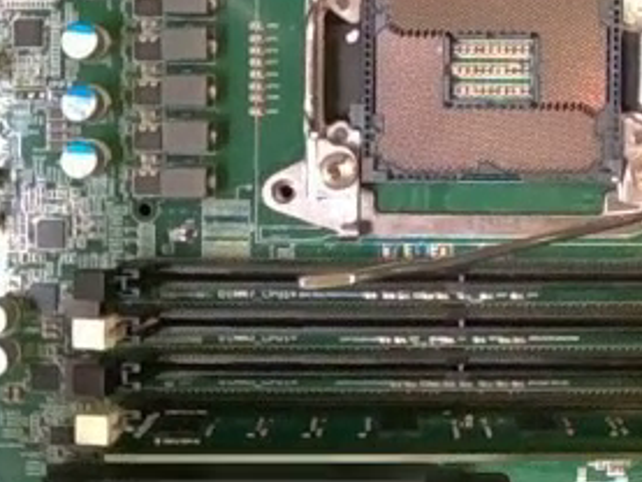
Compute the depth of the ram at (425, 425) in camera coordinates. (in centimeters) ~19.8 centimeters
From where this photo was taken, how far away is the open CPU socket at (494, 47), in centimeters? ~20.4 centimeters
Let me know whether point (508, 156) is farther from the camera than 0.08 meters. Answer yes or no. yes
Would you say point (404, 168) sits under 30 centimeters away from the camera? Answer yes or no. yes
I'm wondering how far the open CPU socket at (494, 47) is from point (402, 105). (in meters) ~0.025 meters
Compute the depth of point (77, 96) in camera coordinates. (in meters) ~0.205 meters
